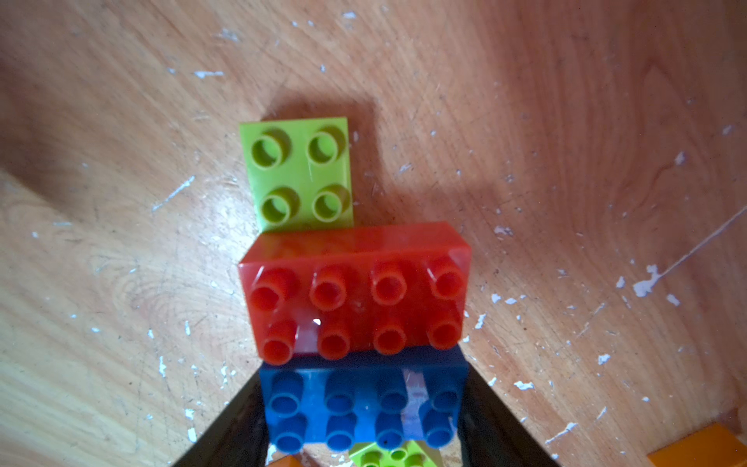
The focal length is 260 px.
**Question:** Would a left-to-right scan of this photo reach the blue lego brick at <416, 376> before the lime brick at <297, 153>? Format: JSON
**Answer:** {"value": "no"}

**Question:** Imagine looking back at the camera from the far side of the scene. Would the blue lego brick at <416, 376> be on your left or right compared to the lime brick at <297, 153>? Format: JSON
**Answer:** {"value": "left"}

